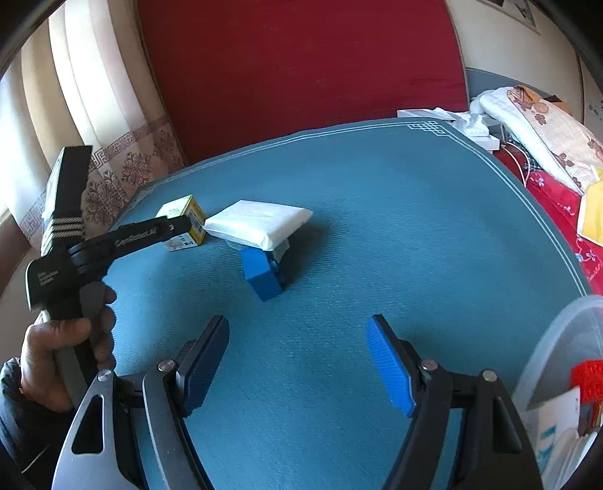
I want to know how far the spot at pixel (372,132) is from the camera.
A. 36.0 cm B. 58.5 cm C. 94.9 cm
A
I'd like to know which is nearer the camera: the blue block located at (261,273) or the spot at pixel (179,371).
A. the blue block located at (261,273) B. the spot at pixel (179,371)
B
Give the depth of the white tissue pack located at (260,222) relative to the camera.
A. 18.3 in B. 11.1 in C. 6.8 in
C
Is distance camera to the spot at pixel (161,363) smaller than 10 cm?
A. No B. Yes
B
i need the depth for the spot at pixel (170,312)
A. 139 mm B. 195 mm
B
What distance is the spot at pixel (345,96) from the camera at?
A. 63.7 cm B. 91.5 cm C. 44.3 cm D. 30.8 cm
B
